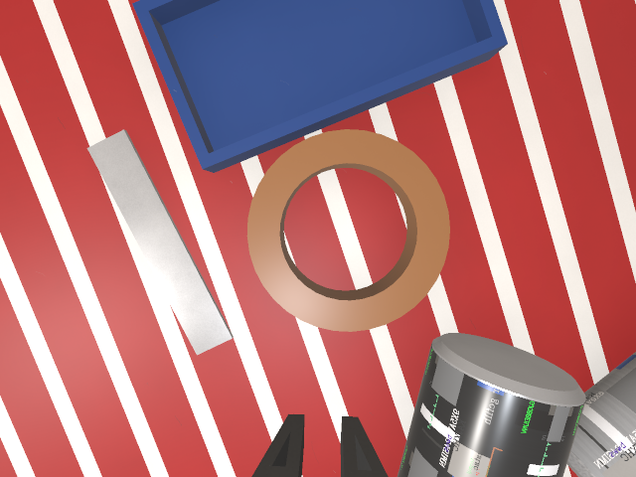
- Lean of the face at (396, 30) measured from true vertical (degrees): 90
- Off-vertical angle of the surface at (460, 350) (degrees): 0
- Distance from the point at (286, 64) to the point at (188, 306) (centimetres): 16
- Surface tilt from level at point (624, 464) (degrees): 28
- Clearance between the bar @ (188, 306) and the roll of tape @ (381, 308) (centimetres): 4
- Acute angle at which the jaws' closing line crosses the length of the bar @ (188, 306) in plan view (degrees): 63
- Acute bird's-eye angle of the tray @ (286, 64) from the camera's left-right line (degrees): 22
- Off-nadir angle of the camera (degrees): 5
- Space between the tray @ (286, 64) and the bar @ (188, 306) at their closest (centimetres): 4
